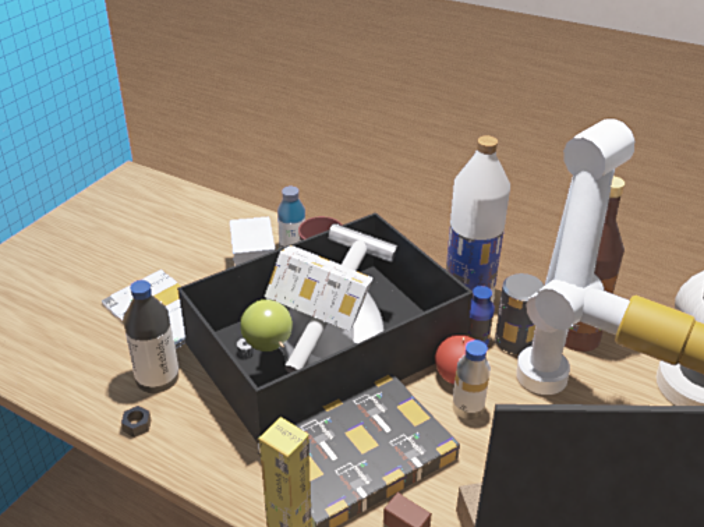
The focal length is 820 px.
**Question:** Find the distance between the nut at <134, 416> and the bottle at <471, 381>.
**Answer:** Approximately 0.50 m.

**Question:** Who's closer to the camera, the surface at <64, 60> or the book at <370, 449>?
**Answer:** Looks like the book at <370, 449>.

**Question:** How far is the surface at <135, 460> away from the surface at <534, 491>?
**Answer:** That's roughly 0.63 m.

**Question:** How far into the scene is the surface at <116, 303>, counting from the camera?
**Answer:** I'd say 1.41 m.

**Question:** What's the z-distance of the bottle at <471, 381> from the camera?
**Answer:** 1.18 m.

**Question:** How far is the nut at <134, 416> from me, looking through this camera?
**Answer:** Roughly 1.21 m.

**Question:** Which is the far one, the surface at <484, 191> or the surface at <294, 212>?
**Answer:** The surface at <294, 212> is the farther one.

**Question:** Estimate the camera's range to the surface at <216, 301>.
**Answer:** 1.33 m.

